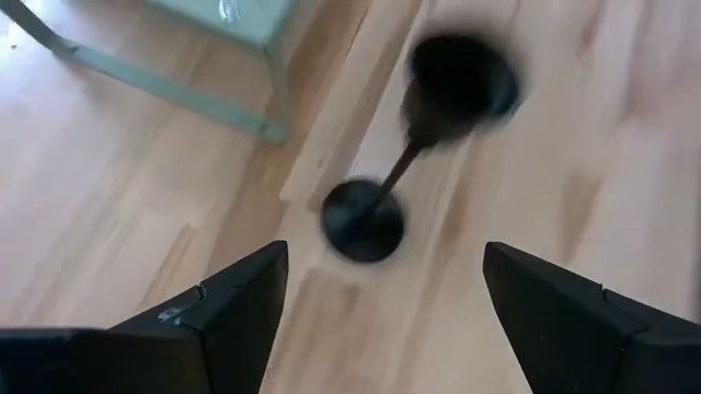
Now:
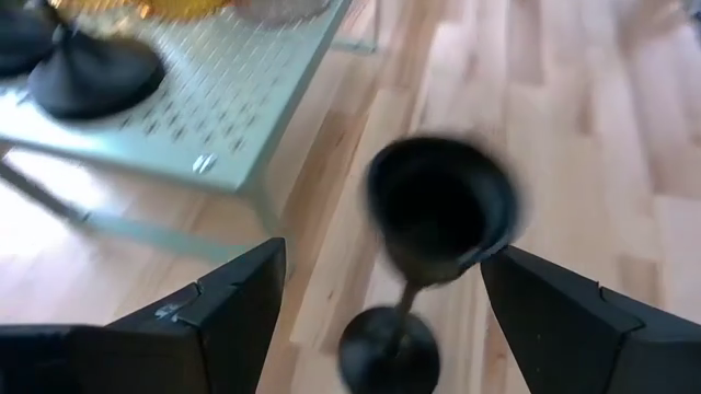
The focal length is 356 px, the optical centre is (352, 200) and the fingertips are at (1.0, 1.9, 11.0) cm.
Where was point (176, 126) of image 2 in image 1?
out of view
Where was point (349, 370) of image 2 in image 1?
[331, 225]
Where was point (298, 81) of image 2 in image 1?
out of view
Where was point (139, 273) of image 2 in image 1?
[135, 116]
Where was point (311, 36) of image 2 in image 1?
out of view
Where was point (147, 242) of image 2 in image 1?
[142, 86]
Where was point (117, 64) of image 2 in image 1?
out of view
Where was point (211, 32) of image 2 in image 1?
out of view
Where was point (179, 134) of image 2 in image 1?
out of view
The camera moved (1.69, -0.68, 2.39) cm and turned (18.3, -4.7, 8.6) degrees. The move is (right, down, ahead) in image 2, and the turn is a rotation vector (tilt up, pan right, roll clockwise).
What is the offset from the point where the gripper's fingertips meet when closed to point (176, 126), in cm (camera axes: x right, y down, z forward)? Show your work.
Match in image 1: out of view, so can't triangulate
Depth by eye ≈ 17.9 cm
Right of the camera = (x - centre x) · depth / focal length = (176 - 352) · 17.9 / 356 = -8.8 cm
Down from the camera = (y - centre y) · depth / focal length = (126 - 200) · 17.9 / 356 = -3.7 cm
From the fingertips = (right, down, depth) - fingertips = (-8.8, -3.7, 17.9) - (1.0, 1.9, 11.0) = (-9.8, -5.6, 6.9) cm
If I closed now, would that point be between the fingertips? no
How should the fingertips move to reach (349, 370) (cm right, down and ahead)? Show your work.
Match in image 1: (331, 225)
Lens distortion: small
Corrected for the turn = (331, 225) rotated by (-18.3, 4.7, -8.6) degrees = (373, 347)
Shift in x = 373 - 349 = 24 px
Pixels from centre = 373 - 352 = 21 px
Depth = (focal length · move right - pixels from centre · move ahead) / shift = (356 · 1.69 - 21 · 2.39) / 24 = (601.64 - 50.19) / 24 = 551.45 / 24 = 23.0 cm
Right of the camera = (x - centre x) · depth / focal length = (349 - 352) · 23.0 / 356 = -0.2 cm
Down from the camera = (y - centre y) · depth / focal length = (370 - 200) · 23.0 / 356 = 11.0 cm
From the fingertips = (right, down, depth) - fingertips = (-0.2, 11.0, 23.0) - (1.0, 1.9, 11.0) = (-1.2, 9.1, 12.0) cm
If I closed now, would that point be between the fingertips? no
